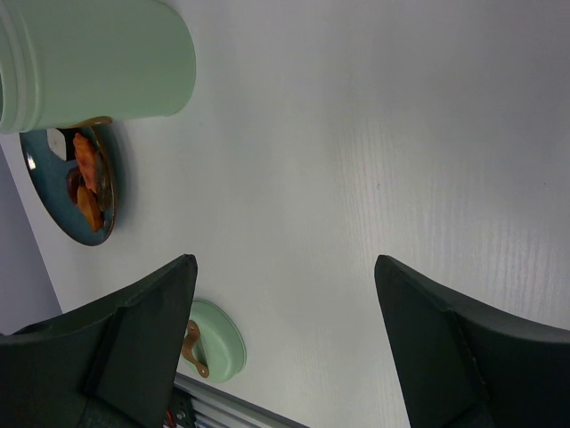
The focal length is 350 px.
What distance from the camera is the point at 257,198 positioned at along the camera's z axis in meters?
0.332

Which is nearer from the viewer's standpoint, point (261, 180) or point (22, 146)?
point (261, 180)

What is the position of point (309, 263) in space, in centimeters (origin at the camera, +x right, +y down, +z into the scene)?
(1.9, 4.2, 32.4)

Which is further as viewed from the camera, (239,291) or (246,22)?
(239,291)

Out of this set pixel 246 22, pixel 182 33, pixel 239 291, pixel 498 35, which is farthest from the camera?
pixel 239 291

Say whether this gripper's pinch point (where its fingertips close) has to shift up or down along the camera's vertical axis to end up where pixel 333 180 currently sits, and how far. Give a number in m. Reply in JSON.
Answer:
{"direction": "up", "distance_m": 0.050}

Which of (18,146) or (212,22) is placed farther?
(18,146)

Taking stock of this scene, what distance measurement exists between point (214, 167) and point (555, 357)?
1.078 feet

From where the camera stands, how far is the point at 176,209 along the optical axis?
40.2 centimetres

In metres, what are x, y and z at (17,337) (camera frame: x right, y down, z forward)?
(-0.052, 0.023, 0.066)

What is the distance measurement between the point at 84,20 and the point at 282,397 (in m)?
0.408

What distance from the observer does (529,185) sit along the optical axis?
213 mm

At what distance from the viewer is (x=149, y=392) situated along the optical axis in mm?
99

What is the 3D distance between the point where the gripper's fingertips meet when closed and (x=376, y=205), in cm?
14.3

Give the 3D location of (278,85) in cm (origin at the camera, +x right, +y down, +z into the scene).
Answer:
(-0.8, -10.8, 28.3)

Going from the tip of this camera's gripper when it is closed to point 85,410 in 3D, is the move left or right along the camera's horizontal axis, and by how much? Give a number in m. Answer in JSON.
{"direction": "left", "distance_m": 0.040}

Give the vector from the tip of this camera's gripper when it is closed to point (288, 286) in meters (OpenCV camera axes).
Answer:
(0.001, 0.049, 0.198)

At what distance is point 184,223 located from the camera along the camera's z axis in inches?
15.82

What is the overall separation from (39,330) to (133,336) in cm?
2.2

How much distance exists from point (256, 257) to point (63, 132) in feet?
0.952

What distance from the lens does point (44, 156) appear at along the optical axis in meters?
0.499

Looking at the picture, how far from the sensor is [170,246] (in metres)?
0.431

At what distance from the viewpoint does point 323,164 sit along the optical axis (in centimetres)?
28.4

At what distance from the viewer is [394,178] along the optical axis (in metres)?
0.256

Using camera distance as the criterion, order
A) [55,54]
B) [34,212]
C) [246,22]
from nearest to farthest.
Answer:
[55,54], [246,22], [34,212]

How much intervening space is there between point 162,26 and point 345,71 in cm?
15.9

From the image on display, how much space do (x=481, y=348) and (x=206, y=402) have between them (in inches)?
20.79
